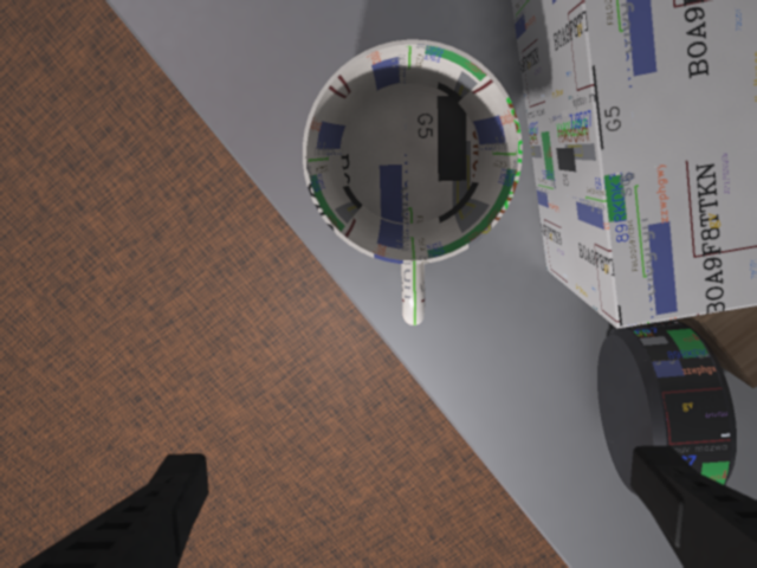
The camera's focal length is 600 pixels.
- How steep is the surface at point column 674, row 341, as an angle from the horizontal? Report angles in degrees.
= 70
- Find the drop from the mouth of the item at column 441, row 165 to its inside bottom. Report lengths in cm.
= 8
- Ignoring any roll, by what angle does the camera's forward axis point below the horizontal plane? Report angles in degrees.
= 77
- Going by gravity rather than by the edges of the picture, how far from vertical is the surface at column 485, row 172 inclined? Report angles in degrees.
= 7
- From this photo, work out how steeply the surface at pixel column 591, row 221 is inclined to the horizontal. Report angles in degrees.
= 90
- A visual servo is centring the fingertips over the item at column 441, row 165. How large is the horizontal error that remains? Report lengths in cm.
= 7
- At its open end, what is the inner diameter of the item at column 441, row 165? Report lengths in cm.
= 8
